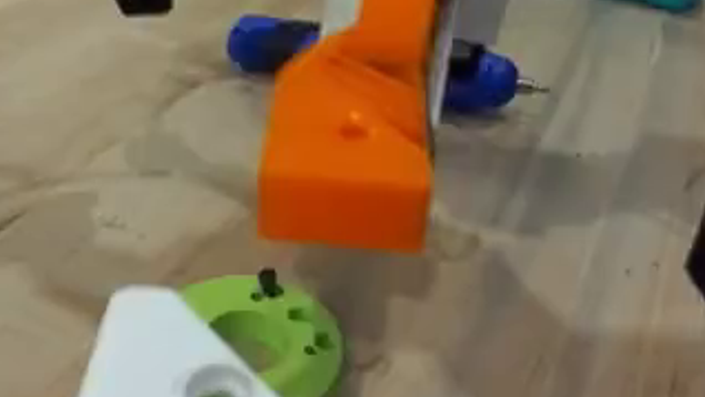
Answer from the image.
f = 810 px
Question: Is the distance from the camera to pixel (189, 18) greater than the distance to pixel (136, 85)? (Y/N)
Answer: Y.

Question: Quick one: depth of pixel (628, 96)? Answer in inches.
Answer: 25.3 in.

Question: I'd like the distance from the camera to pixel (373, 273). Answer in inches.
Answer: 16.8 in.

Question: Estimate the camera's range to pixel (346, 156). Answer in inches.
Answer: 6.9 in.

Question: Compute the depth of pixel (526, 393) in camera coordinates. Answer in inches.
Answer: 14.9 in.

Question: Work out how far pixel (464, 289) is from the camera's viewpoint. Answer in inches.
Answer: 16.9 in.

